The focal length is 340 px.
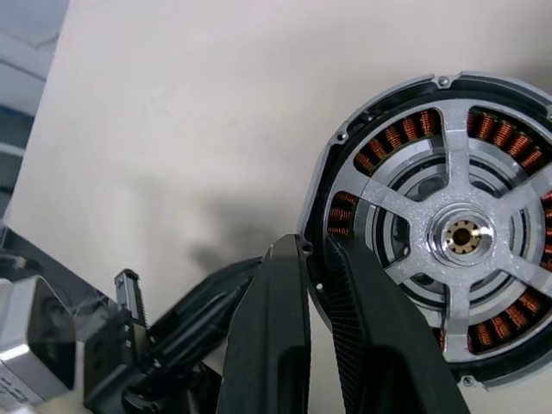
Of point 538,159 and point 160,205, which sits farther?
point 160,205

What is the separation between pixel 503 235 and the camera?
89mm

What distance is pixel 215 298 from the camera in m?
0.162

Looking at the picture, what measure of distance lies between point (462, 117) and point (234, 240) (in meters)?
0.174

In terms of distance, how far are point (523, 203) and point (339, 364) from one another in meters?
0.066

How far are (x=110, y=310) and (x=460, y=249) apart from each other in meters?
0.166

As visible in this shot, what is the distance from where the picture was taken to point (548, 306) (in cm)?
8.9

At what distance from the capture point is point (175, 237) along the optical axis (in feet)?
0.913

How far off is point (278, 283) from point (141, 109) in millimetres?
331

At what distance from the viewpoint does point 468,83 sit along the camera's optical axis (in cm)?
9.0

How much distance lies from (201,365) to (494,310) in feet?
0.473

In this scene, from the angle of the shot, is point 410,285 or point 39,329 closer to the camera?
point 410,285

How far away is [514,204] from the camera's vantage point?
8.9 centimetres

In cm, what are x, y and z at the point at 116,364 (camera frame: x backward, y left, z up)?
(-14.9, 7.0, -6.9)

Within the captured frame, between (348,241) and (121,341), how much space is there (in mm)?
127

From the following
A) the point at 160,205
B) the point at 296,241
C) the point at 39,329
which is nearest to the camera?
the point at 296,241

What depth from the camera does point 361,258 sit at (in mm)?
77

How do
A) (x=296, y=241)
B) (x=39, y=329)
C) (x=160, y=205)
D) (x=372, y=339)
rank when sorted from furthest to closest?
(x=160, y=205), (x=39, y=329), (x=296, y=241), (x=372, y=339)

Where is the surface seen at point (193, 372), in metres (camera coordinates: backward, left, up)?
(-0.172, 0.041, -0.083)

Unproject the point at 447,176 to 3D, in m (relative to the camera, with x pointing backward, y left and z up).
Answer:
(-0.092, -0.048, 0.009)

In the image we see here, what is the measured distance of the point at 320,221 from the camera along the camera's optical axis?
3.84 inches

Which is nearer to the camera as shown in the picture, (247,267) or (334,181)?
(334,181)

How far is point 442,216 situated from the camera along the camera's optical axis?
0.091 meters
